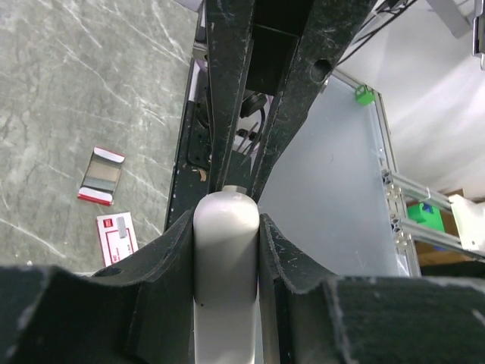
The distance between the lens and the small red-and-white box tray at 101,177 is 373 mm.
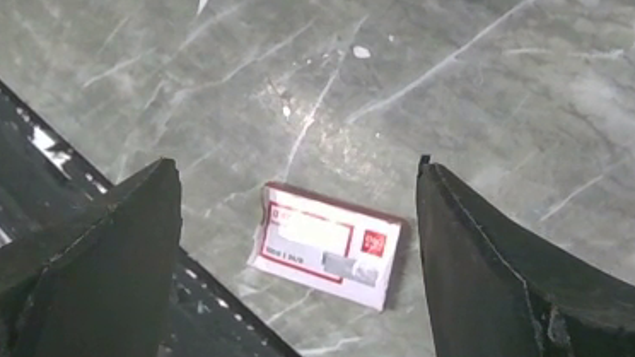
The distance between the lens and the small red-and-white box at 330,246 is 297 mm.
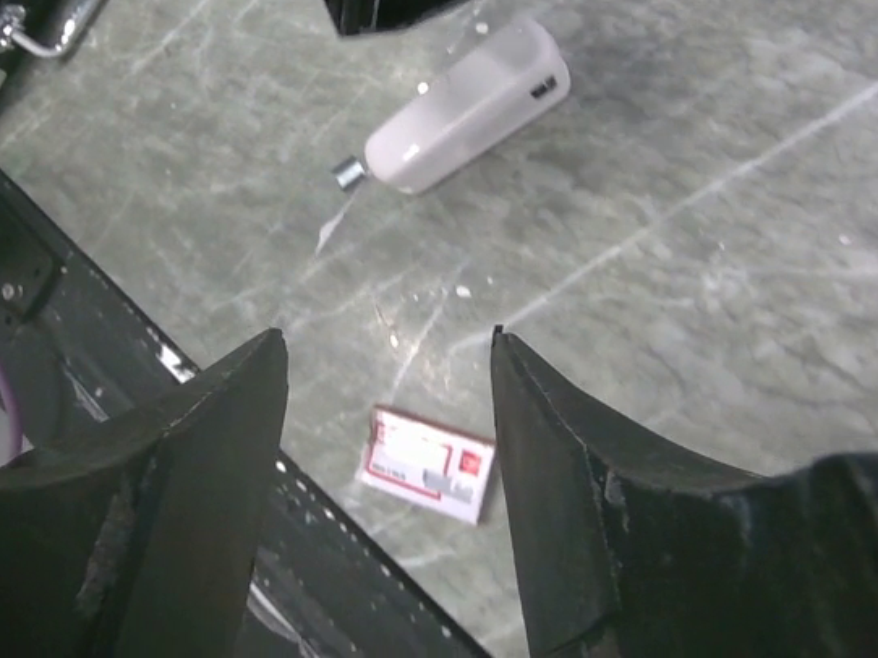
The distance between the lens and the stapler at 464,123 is 294 mm.
